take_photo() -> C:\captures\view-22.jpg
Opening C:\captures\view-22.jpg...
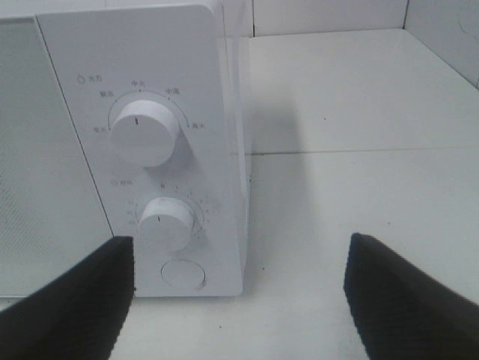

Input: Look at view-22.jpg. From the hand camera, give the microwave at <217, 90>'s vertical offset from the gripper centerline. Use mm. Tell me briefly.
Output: Moving 36 mm up aligns it.
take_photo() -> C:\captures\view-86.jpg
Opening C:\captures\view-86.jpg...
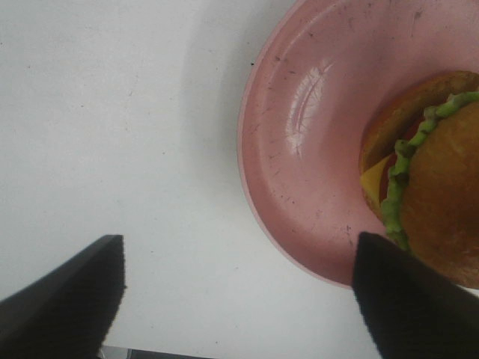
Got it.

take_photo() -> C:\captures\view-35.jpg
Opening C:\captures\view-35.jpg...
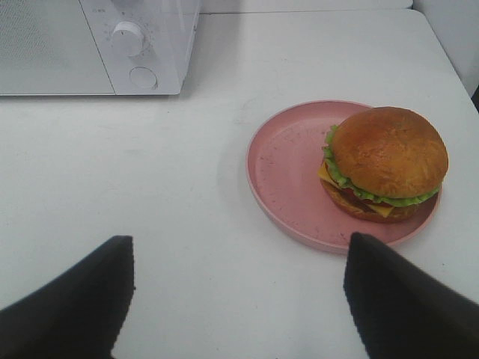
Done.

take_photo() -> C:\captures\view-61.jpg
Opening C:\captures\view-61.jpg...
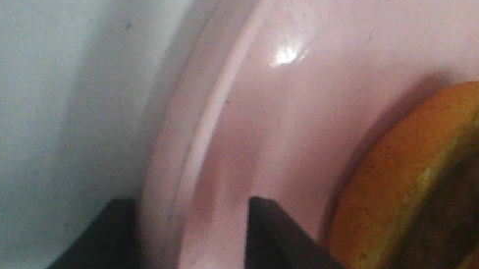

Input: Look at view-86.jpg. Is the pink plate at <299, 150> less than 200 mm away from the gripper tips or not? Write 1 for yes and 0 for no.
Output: 1
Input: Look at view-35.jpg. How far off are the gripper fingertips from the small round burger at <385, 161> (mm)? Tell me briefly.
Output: I'd put it at 249 mm.
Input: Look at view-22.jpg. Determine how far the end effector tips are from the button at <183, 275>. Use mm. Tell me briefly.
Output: Roughly 195 mm.
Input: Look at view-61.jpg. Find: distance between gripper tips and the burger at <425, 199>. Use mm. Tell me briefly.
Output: It's 68 mm.
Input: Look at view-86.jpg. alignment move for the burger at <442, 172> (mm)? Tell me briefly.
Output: Move 97 mm to the right and 5 mm up to align with the burger at <442, 172>.
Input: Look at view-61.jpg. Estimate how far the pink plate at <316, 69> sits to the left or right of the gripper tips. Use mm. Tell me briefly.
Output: About 36 mm to the right, I think.
